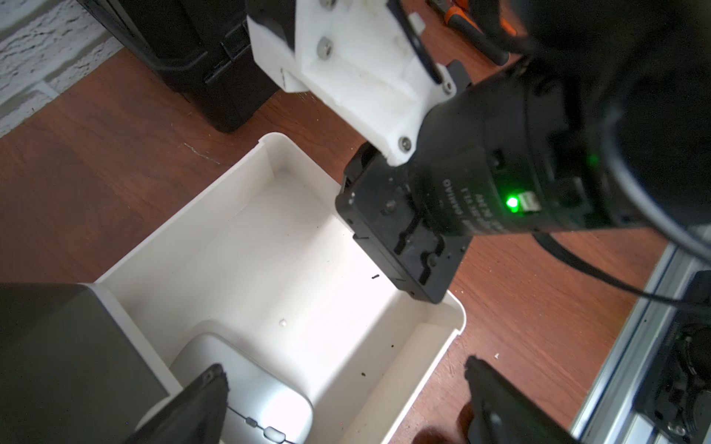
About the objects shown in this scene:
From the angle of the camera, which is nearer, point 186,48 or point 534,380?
point 186,48

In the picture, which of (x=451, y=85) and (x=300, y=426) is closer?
(x=451, y=85)

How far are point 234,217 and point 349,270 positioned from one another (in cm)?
15.1

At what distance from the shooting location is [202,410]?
78 mm

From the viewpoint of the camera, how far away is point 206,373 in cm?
8.6

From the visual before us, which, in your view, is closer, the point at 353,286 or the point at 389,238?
the point at 389,238

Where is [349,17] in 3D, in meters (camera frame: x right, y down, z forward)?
(0.000, -0.073, 0.091)

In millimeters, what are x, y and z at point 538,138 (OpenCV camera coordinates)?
(59, -27, 78)

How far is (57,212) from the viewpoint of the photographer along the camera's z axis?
29.8 centimetres

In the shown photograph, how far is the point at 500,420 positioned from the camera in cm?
7.5

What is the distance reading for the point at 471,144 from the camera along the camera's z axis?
0.093 meters

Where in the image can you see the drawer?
(184, 214)

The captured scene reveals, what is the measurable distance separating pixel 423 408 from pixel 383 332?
86mm

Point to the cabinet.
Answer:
(57, 346)

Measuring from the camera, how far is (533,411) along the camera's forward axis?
66 millimetres

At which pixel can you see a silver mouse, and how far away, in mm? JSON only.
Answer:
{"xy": [261, 399], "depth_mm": 242}

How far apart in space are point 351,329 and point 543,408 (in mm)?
234

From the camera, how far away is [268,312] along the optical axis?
279 millimetres

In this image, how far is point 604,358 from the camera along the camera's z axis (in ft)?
0.971

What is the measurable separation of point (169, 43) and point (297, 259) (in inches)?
8.42
